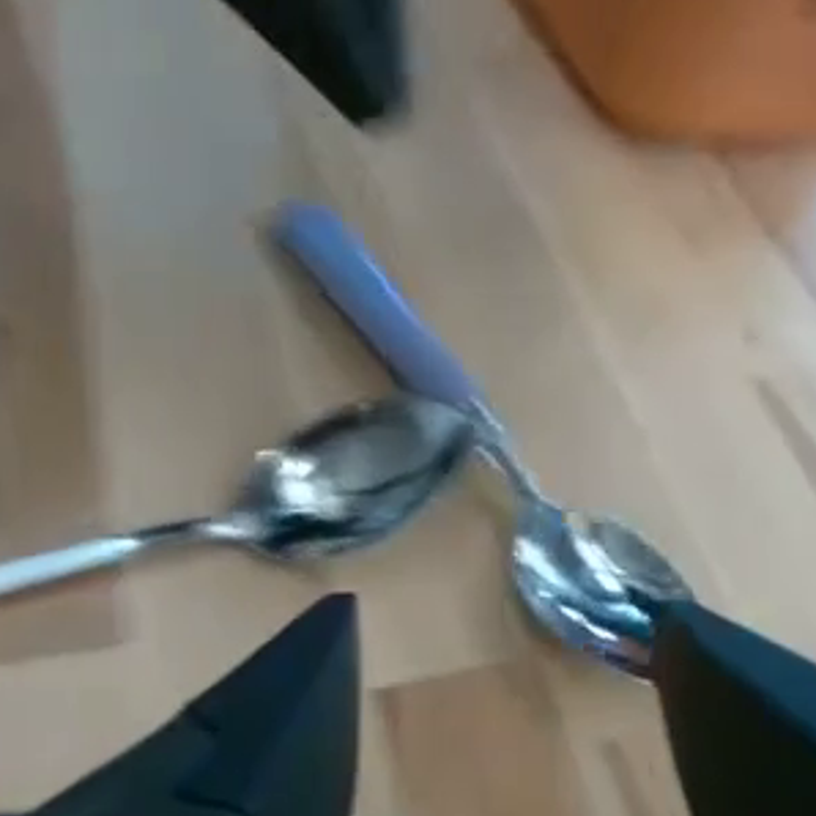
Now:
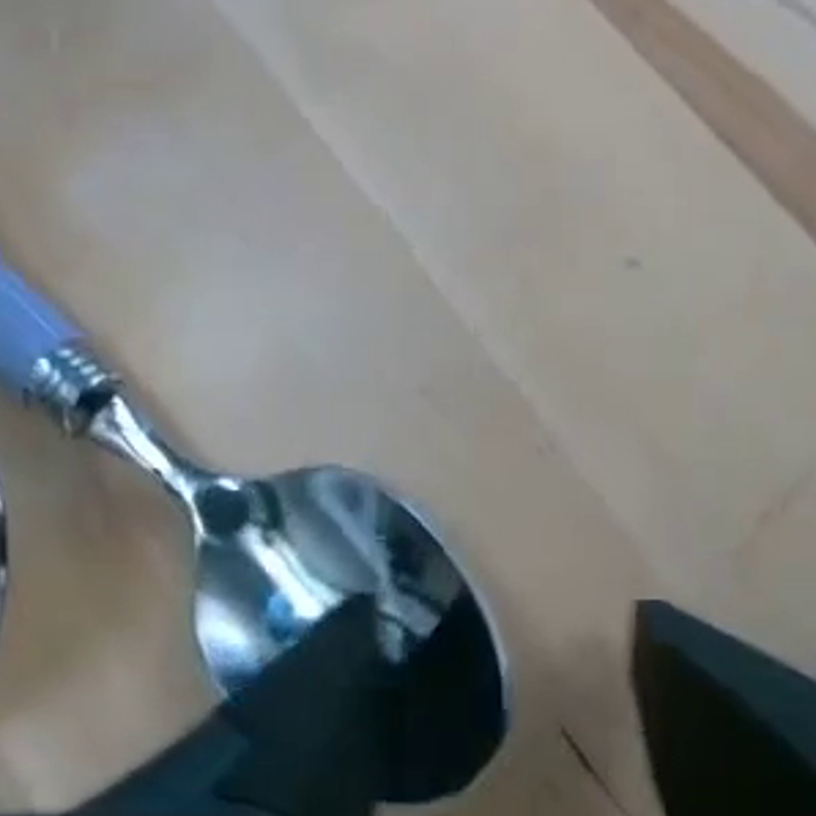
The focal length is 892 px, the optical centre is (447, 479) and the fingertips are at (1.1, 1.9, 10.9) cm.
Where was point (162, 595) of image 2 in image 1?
[482, 548]
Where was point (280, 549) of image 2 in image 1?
[595, 548]
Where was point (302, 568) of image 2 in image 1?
[610, 562]
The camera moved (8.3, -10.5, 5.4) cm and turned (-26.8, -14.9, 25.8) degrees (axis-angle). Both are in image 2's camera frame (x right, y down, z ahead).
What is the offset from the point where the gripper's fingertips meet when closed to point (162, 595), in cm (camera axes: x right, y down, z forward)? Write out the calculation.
In image 1: (482, 548)
Lens distortion: small
Corrected for the turn = (482, 548) rotated by (26.8, 14.9, -25.8) degrees = (659, 33)
Parallax in y = 33 - 595 = -562 px
Pixels from centre = 33 - 479 = -446 px
Depth = (focal length · move down - pixels from centre · move ahead) / parallax = (892 · (-10.5) - (-446) · 5.4) / (-562) = (-9366 - (-2408.4)) / (-562) = -6957.6 / (-562) = 12.4 cm
Right of the camera = (x - centre x) · depth / focal length = (162 - 447) · 12.4 / 892 = -4.0 cm
Down from the camera = (y - centre y) · depth / focal length = (595 - 479) · 12.4 / 892 = 1.6 cm
Offset = (right, down, depth) - fingertips = (-4.0, 1.6, 12.4) - (1.1, 1.9, 10.9) = (-5.1, -0.3, 1.5) cm
Would the fingertips close on that exact spot? no
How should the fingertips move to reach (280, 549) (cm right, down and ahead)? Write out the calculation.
In image 1: (595, 548)
Lens distortion: small
Corrected for the turn = (595, 548) rotated by (26.8, 14.9, -25.8) degrees = (788, -38)
Parallax in y = -38 - 549 = -587 px
Pixels from centre = -38 - 479 = -517 px
Depth = (focal length · move down - pixels from centre · move ahead) / parallax = (892 · (-10.5) - (-517) · 5.4) / (-587) = (-9366 - (-2791.8)) / (-587) = -6574.2 / (-587) = 11.2 cm
Right of the camera = (x - centre x) · depth / focal length = (280 - 447) · 11.2 / 892 = -2.1 cm
Down from the camera = (y - centre y) · depth / focal length = (549 - 479) · 11.2 / 892 = 0.9 cm
Offset = (right, down, depth) - fingertips = (-2.1, 0.9, 11.2) - (1.1, 1.9, 10.9) = (-3.2, -1.0, 0.3) cm
Would the fingertips close on that exact spot? maybe
